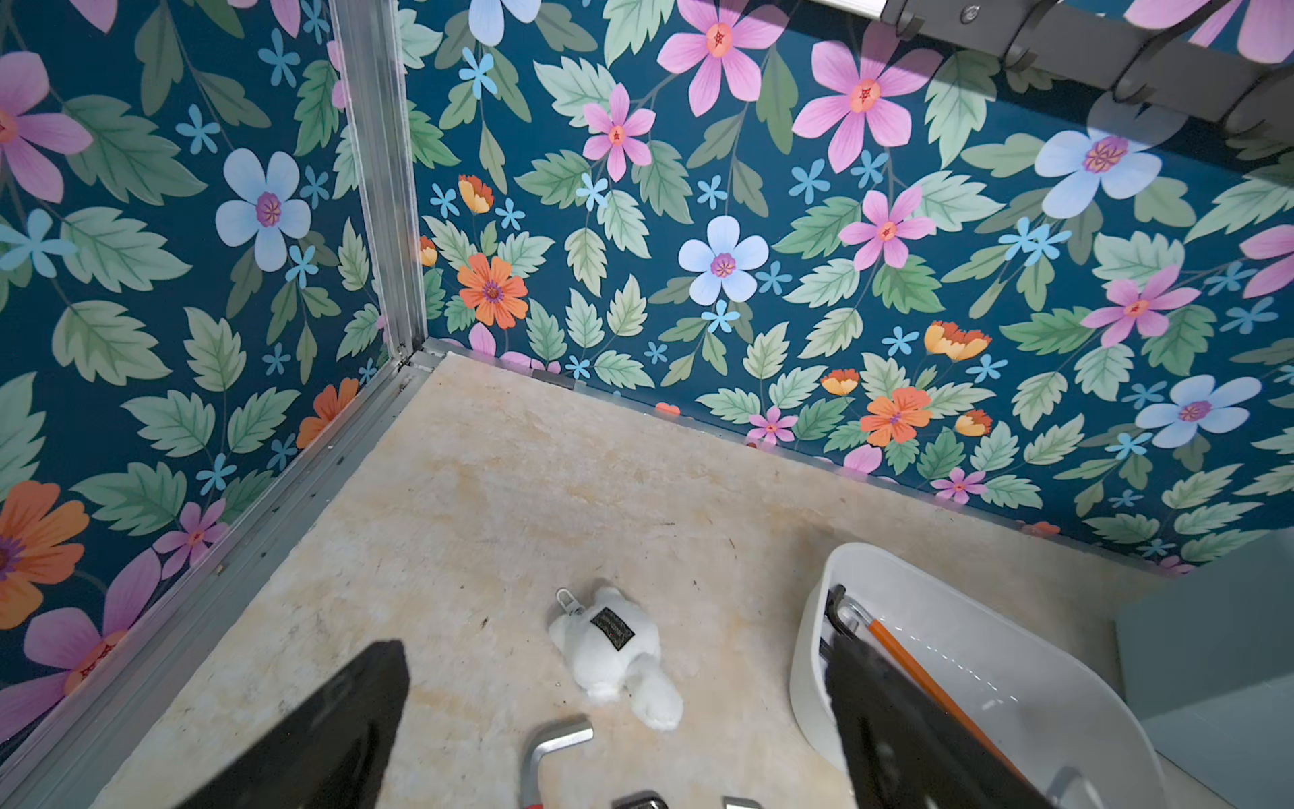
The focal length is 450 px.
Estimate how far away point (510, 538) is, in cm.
40.6
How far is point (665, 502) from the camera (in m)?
0.47
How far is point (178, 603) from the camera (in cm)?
34.9
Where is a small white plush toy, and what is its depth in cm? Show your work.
Position in the image: (608, 636)
Edge pixels: (576, 682), (658, 635)
Apparent size = sqrt((658 - 576)**2 + (682 - 635)**2) = 95 px
Real size ~ 6.5 cm
Distance = focal length * real size / apparent size = 450 * 6.5 / 95 = 30.8 cm
